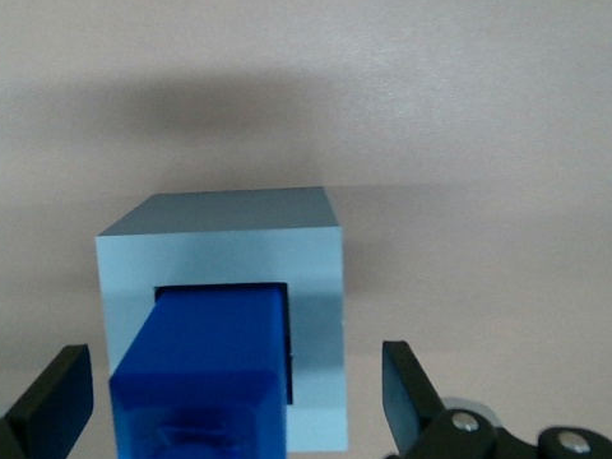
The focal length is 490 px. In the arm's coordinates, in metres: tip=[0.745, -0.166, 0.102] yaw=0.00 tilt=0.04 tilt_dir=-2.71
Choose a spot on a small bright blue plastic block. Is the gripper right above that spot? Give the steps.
Small bright blue plastic block: at (199, 379)
Spot straight below the gripper: (241, 339)
Gap right in the image: about -0.008 m
Gap up in the image: about 0.002 m
Image right, in the arm's axes = (cos(yaw), sin(yaw)) = (cos(0.00), sin(0.00)) = (1.000, 0.000)
Image up, in the arm's axes = (-sin(yaw), cos(yaw)) = (0.000, 1.000)
Move = gap right * image right + gap up * image up = -0.008 * (1.000, 0.000) + 0.002 * (0.000, 1.000) = (-0.008, 0.002) m
New position = tip + move = (0.745, -0.166) + (-0.008, 0.002) = (0.737, -0.164) m
Length of the move = sqrt((-0.008)^2 + 0.002^2) = 0.008 m
Lined up (within 0.02 m)? 0.008 < 0.02, so yes
